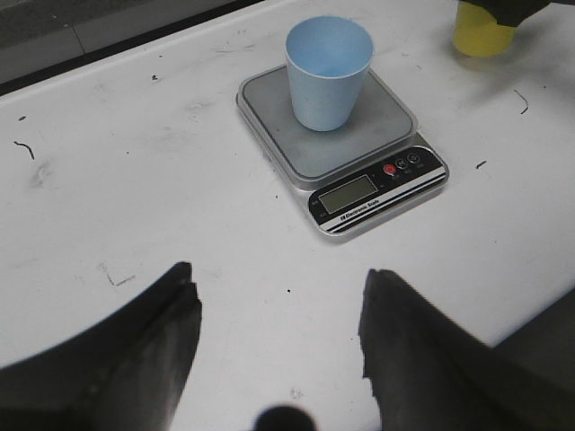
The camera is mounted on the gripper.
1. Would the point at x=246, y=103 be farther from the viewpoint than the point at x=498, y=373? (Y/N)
Y.
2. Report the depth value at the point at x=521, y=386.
About 69 mm.
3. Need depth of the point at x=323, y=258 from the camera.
About 399 mm.
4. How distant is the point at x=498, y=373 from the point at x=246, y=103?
About 401 mm.
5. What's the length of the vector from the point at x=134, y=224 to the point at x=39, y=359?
About 360 mm.
